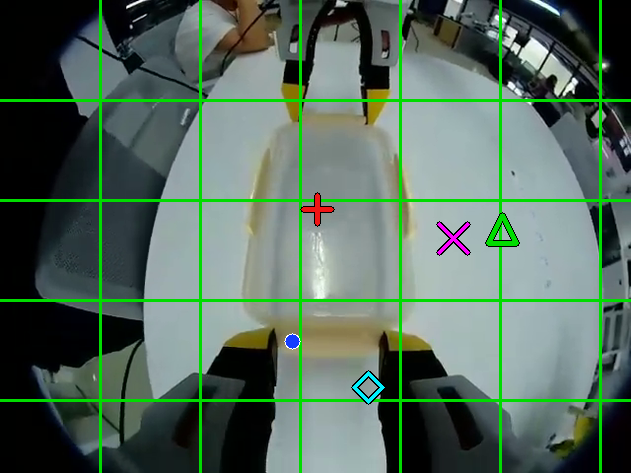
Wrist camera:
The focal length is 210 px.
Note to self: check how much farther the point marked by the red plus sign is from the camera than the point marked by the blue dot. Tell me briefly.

7.9 cm behind.

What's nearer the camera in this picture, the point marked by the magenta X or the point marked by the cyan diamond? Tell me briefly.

The point marked by the cyan diamond.

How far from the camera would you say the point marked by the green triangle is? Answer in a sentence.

It's roughly 21.6 cm from the lens.

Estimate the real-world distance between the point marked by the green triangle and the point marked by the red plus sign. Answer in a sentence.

The distance is about 25.9 cm.

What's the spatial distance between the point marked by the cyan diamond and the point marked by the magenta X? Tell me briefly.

Somewhere around 18.7 cm.

